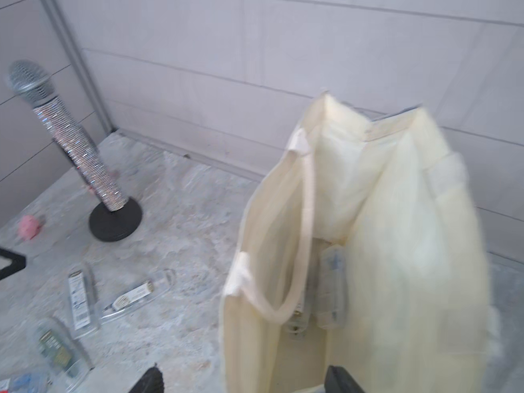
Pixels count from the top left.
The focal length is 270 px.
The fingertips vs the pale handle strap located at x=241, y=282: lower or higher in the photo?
lower
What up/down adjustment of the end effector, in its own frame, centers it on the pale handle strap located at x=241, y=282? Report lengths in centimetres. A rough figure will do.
4 cm down
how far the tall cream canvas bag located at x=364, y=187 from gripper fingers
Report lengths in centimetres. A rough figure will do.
about 36 cm
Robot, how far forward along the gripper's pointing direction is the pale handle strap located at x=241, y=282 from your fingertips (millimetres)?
about 102 mm
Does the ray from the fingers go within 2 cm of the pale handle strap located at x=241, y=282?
no
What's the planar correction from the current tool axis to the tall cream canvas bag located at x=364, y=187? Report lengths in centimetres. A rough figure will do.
17 cm to the right / 4 cm down
